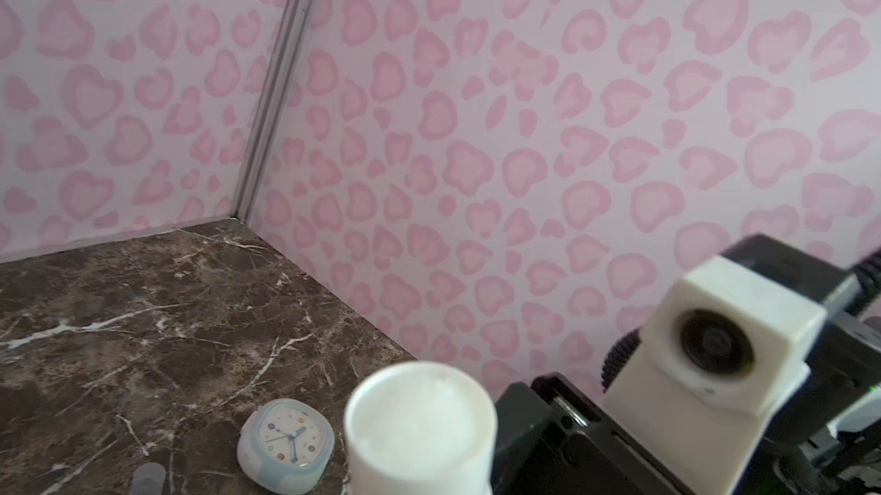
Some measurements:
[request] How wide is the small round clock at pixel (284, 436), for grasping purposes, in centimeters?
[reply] 10 centimeters.
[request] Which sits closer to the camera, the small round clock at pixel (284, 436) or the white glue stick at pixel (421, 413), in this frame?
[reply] The white glue stick.
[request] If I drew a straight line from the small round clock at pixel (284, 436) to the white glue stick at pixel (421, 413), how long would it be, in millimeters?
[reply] 440 millimeters.
